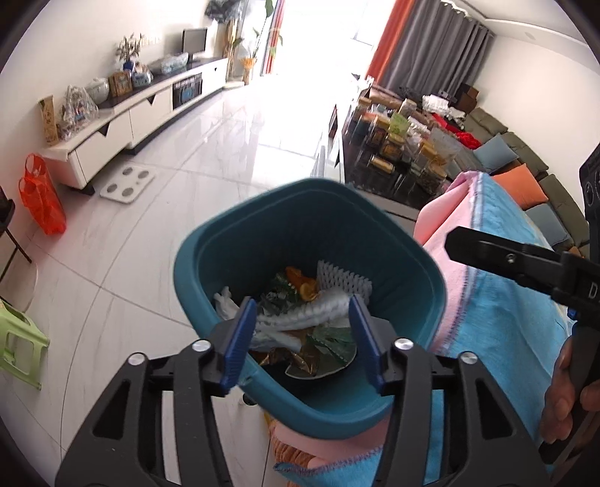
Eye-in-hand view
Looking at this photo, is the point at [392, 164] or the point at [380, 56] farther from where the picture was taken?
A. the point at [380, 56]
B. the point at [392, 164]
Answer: A
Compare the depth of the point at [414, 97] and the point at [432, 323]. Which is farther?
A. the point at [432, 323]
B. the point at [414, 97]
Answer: B
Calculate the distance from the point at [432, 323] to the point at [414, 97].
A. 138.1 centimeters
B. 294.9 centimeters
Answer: B
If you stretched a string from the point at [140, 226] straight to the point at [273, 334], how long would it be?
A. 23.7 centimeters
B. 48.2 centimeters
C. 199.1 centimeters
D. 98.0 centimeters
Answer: D
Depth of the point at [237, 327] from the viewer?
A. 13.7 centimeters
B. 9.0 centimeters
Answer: B
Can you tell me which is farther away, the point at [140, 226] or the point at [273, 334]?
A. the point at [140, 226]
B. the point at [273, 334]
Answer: A
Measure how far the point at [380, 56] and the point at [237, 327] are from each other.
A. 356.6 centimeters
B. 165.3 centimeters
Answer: A
